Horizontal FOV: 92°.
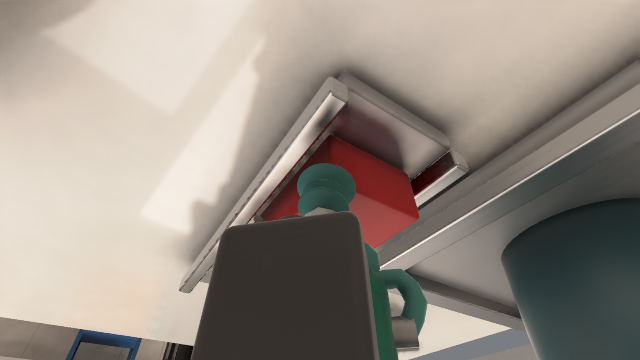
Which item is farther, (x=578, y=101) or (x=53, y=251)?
(x=53, y=251)

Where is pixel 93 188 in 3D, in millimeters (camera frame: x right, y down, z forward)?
(-142, 5, 196)

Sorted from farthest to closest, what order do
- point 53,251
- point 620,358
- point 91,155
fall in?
point 53,251 > point 91,155 > point 620,358

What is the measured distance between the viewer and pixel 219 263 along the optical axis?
0.064 meters

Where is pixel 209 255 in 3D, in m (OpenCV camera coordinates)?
(-0.075, 0.051, 0.211)

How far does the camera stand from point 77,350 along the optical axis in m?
2.374

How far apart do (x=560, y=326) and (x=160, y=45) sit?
24.4 centimetres

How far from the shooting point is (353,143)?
15.5 centimetres

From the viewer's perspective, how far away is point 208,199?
205mm

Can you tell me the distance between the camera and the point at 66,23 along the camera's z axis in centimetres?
12.4

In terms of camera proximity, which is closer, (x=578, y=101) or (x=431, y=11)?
(x=431, y=11)

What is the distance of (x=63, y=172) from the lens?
0.608 feet

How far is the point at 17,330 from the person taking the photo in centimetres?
225.9

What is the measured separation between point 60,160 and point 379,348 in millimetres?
199

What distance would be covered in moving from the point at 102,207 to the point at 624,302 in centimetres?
30.3

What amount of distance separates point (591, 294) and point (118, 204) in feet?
0.928

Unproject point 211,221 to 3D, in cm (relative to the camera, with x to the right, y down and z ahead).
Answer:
(-7.8, 3.0, 22.3)

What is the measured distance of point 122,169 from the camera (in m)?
0.184

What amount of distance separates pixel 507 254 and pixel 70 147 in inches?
11.13

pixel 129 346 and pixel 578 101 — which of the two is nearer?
pixel 578 101

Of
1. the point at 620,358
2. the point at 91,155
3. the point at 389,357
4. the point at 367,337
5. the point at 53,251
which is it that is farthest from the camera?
the point at 53,251

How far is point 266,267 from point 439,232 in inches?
5.94

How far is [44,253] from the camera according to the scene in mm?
254
